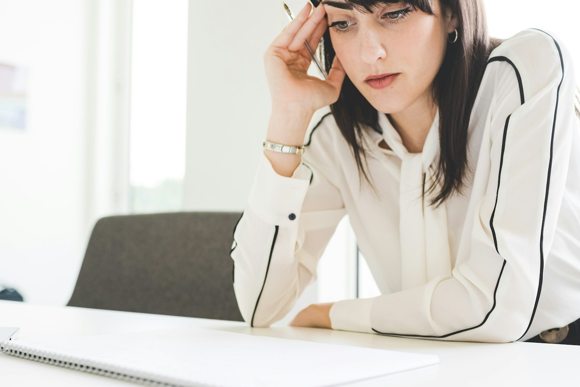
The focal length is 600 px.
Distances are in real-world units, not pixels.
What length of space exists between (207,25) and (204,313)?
268 centimetres

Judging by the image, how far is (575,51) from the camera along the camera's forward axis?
8.56 feet

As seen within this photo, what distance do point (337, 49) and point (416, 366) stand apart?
0.73 m

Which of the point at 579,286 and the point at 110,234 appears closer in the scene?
the point at 579,286

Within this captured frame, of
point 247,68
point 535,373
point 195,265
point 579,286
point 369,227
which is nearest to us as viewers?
point 535,373

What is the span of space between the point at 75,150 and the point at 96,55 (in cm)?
73

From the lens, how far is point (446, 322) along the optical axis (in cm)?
81

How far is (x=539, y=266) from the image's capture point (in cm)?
80

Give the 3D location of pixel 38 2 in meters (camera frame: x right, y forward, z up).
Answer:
(-1.70, 4.15, 1.30)

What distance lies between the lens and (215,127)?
364cm

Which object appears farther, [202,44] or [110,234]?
[202,44]

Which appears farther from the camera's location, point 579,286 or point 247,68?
point 247,68

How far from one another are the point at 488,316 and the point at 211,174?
2965 mm

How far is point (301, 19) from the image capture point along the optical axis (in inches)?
46.8

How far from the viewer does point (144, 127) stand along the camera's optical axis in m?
4.49

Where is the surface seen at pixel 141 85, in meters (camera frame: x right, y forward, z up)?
(-1.10, 4.53, 0.81)

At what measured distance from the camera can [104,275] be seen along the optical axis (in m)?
1.52

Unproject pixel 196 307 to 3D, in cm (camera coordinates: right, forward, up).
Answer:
(-22, 139, -26)

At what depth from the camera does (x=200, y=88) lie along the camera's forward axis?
3.74 metres

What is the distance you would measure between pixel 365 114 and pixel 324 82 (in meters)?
0.11

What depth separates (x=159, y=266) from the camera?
1.46 meters

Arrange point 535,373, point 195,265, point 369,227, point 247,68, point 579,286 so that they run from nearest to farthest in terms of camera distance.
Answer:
point 535,373
point 579,286
point 369,227
point 195,265
point 247,68

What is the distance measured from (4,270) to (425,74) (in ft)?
11.4
